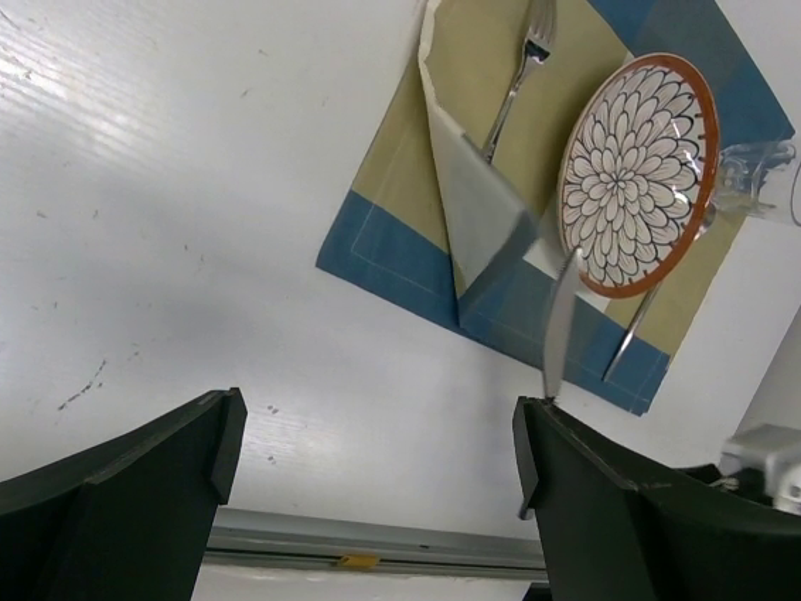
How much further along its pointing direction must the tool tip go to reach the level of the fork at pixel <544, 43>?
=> Roughly 35.9 cm ahead of the tips.
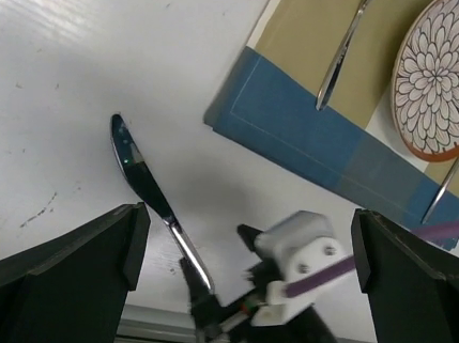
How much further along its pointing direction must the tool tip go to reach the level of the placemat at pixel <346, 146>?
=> Roughly 24.8 cm ahead of the tips.
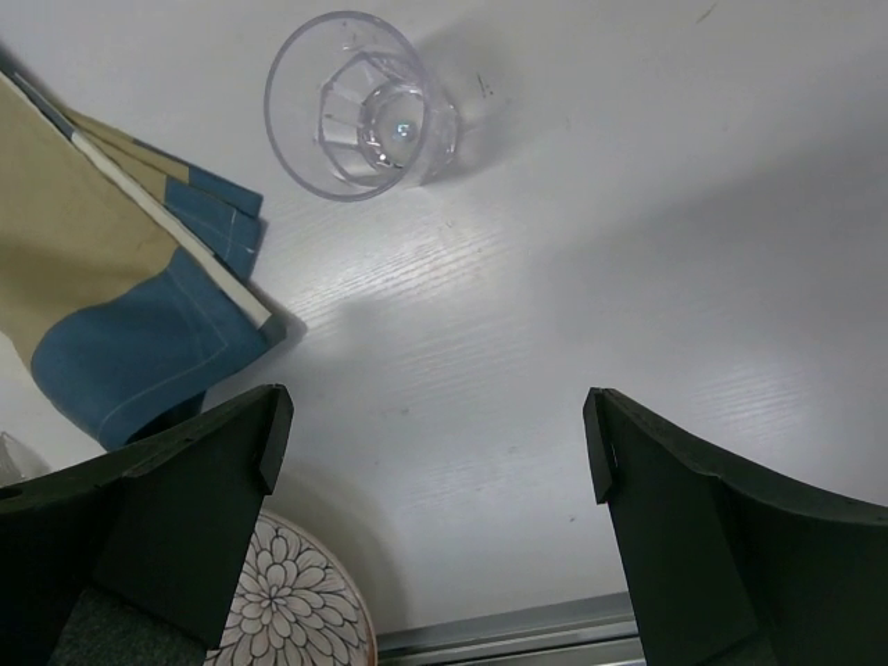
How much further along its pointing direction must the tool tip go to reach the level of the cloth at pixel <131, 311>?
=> Roughly 16.6 cm ahead of the tips.
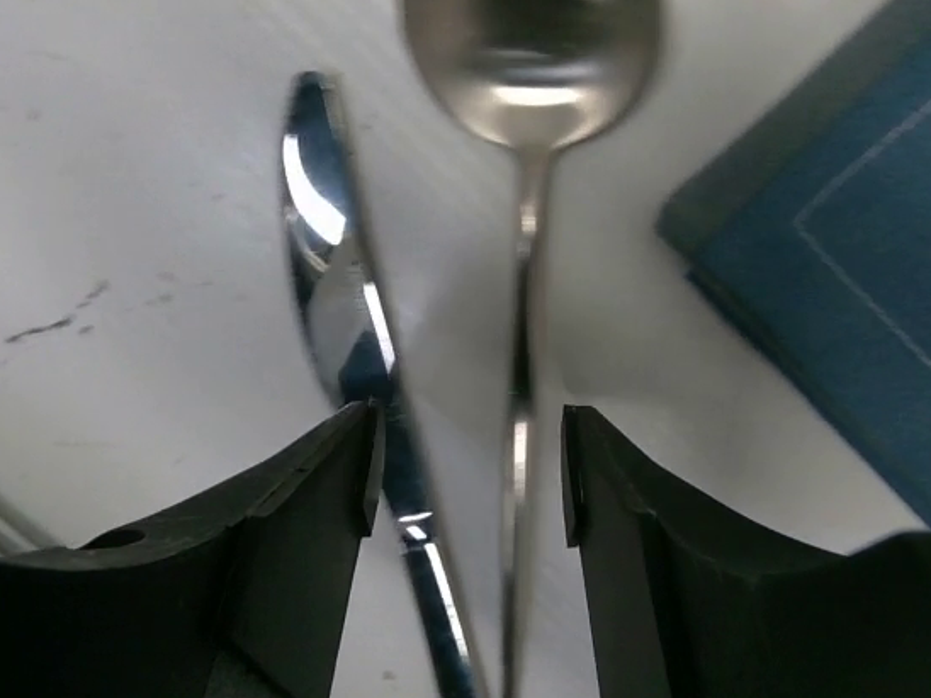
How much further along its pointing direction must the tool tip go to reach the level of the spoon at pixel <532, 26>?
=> Roughly 3.5 cm ahead of the tips.
